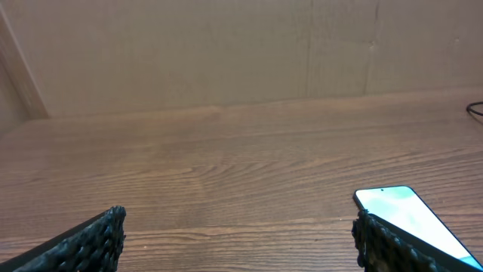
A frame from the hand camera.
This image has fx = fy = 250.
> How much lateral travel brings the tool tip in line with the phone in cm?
Right by 18.5 cm.
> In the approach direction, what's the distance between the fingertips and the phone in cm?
16.1 cm.
